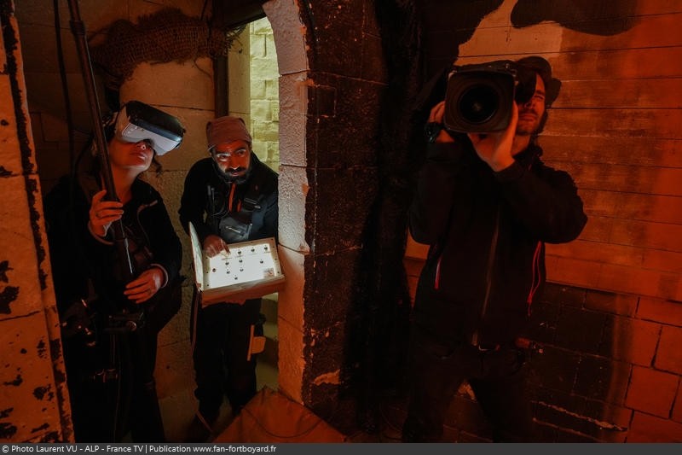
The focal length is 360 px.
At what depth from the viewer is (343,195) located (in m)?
2.09

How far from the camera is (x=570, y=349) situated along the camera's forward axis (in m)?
2.08

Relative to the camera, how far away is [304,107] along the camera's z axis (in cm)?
187

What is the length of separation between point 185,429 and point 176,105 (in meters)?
2.46

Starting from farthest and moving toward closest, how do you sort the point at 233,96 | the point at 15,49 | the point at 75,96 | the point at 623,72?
the point at 233,96, the point at 75,96, the point at 623,72, the point at 15,49

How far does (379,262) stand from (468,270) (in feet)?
2.80

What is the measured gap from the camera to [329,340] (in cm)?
226

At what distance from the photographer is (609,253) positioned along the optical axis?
1898 mm

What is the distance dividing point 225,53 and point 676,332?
3.37m

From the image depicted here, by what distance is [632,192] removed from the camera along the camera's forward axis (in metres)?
1.81

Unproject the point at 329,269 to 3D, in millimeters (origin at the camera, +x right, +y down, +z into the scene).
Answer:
(-69, 251, 2139)

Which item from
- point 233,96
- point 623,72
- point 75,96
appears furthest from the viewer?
point 233,96

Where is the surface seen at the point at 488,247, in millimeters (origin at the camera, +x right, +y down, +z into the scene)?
(586, 81, 1413)

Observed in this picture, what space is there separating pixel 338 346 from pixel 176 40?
92.9 inches

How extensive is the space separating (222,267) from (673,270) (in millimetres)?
2354

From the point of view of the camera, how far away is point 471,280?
143 cm

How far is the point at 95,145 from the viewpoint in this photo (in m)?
1.52

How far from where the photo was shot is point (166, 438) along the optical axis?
8.74 ft

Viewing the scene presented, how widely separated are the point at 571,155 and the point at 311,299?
1.63 metres

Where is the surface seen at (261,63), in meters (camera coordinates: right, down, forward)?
(-0.87, -1.78, 3.89)

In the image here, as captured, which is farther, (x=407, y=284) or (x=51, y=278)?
(x=407, y=284)

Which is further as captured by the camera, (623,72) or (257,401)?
(257,401)
